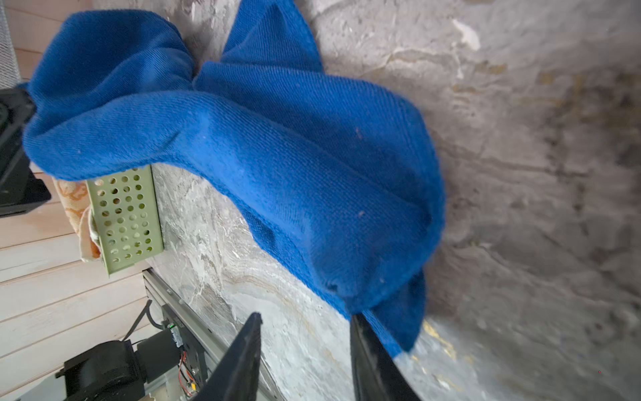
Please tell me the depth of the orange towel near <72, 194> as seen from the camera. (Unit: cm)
39.4cm
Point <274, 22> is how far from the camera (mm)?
119mm
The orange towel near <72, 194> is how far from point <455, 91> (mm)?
561mm
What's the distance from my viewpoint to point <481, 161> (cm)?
7.7cm
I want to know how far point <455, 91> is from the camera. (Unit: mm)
79mm
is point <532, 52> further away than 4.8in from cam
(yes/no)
no
